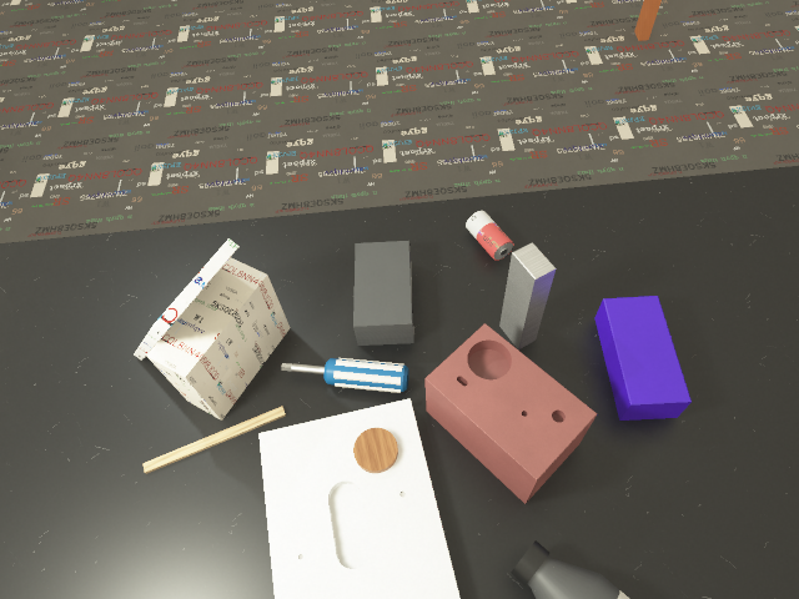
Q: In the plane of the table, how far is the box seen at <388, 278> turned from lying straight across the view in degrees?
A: About 89 degrees
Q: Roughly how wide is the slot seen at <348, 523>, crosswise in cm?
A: About 3 centimeters
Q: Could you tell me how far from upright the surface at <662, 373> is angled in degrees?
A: About 90 degrees
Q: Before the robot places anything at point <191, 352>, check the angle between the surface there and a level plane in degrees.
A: About 0 degrees
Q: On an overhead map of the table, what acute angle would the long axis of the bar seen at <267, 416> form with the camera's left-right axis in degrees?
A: About 23 degrees
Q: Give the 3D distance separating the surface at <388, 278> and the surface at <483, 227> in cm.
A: About 12 centimeters
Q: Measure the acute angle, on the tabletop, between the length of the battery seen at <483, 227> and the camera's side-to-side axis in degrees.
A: About 59 degrees
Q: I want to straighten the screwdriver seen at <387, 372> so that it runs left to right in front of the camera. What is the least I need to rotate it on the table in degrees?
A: About 8 degrees
